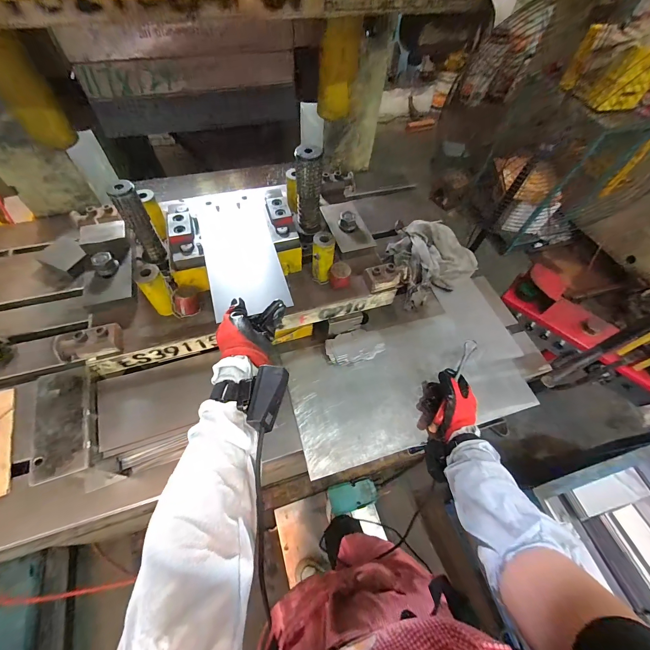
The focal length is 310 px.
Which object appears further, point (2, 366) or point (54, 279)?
point (54, 279)

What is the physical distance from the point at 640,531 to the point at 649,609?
22.7 centimetres

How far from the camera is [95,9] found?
0.748 ft

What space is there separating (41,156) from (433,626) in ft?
3.789

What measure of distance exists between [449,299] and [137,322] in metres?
0.701

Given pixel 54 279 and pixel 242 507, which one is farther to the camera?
pixel 54 279

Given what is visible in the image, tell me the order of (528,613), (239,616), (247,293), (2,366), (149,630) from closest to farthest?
(149,630) → (239,616) → (528,613) → (247,293) → (2,366)

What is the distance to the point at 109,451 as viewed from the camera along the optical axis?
0.483m

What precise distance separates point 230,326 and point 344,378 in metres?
0.307

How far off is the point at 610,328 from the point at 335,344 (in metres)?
1.033

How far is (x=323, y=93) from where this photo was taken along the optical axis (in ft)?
1.139

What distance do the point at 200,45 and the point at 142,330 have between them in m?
0.427

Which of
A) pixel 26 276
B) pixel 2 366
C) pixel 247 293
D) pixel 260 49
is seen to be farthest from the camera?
pixel 26 276

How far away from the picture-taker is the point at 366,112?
0.906 m

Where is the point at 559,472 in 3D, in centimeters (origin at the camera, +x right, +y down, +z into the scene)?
(131.2, 82.5, 170.9)

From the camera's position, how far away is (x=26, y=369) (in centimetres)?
67.2

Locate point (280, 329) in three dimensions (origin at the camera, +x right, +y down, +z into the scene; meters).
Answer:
(-0.089, 0.009, 0.609)

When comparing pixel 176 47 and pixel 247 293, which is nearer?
pixel 176 47

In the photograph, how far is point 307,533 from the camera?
47.86 inches

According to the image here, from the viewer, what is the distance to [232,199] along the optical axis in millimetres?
615

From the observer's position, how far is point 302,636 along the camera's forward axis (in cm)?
43.0

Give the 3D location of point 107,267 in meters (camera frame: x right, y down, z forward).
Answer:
(-0.404, -0.107, 0.567)

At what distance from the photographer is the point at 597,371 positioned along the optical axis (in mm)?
1106
